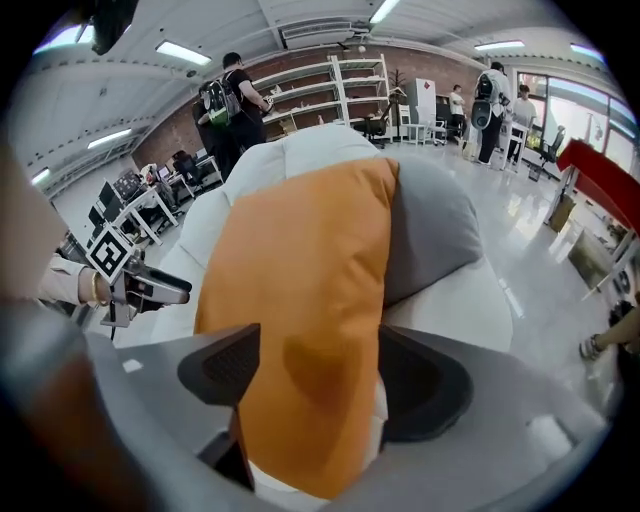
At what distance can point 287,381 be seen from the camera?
14.9 centimetres

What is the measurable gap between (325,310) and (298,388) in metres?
0.105

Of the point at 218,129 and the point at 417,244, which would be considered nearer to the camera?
the point at 417,244

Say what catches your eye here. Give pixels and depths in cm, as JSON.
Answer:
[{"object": "grey cushion", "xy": [430, 230], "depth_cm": 20.3}, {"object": "pillow", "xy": [299, 290], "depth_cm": 17.0}]

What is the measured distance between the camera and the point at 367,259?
0.172 metres

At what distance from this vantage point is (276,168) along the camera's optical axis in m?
0.357

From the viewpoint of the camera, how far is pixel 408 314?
225 millimetres

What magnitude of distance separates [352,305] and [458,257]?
19.2cm

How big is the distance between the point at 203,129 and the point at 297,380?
2390 mm

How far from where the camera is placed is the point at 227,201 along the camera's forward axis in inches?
16.12

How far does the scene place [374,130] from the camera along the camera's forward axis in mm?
2384

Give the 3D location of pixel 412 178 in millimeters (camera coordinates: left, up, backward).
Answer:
(-142, 110, -197)

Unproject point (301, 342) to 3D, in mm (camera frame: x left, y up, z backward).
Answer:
(20, -104, -156)

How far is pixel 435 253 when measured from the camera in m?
0.204

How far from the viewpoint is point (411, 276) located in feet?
0.741

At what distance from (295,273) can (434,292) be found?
0.763 feet

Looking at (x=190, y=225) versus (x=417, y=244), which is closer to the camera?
(x=417, y=244)

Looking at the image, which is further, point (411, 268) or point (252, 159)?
point (252, 159)
